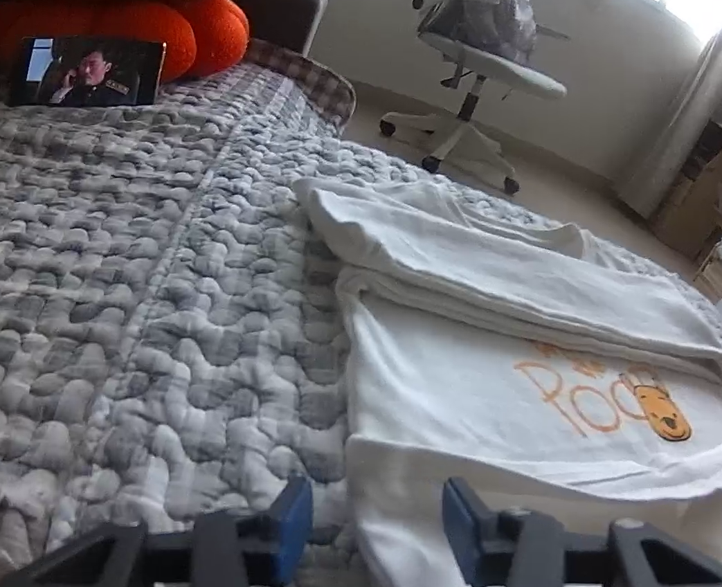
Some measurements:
Q1. Which is further into the scene, the spot at [633, 16] or the spot at [65, 109]?
A1. spot at [633, 16]

Q2. Which is further into the scene, the spot at [169, 102] or the spot at [653, 106]?
A2. spot at [653, 106]

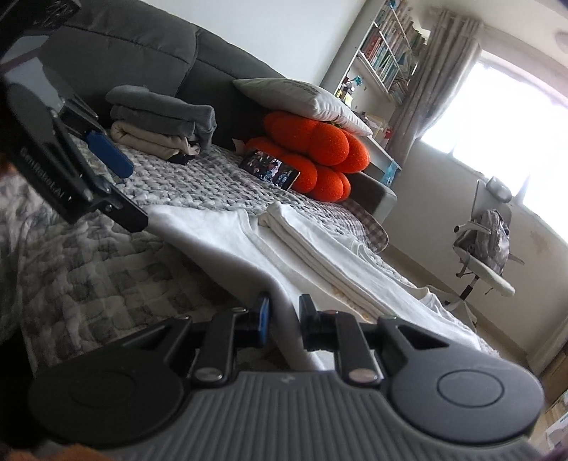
Q3. Which is further into the scene, the spot at [503, 233] or the spot at [179, 283]?
A3. spot at [503, 233]

Q4. Which is further into the scene, the spot at [507, 234] or the spot at [210, 29]?
A4. spot at [507, 234]

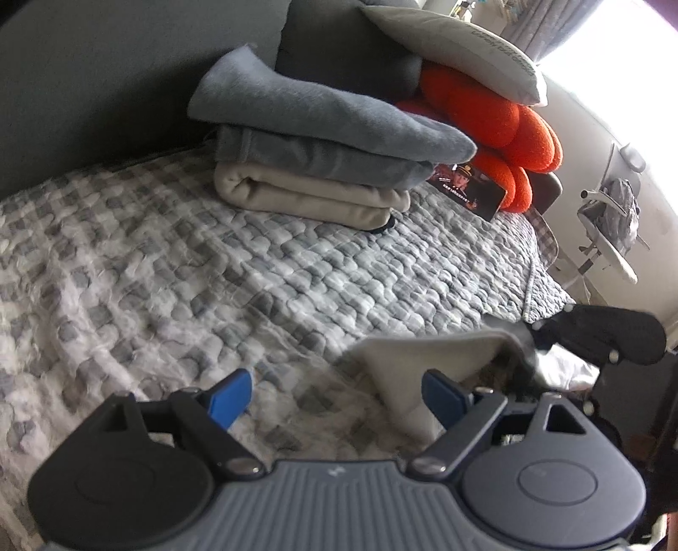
Q5. Which is further into the scene, the spot at [371, 304] or the spot at [372, 405]?
A5. spot at [371, 304]

Q6. Which is further into the scene, the spot at [147, 441] or the spot at [156, 354]?
A6. spot at [156, 354]

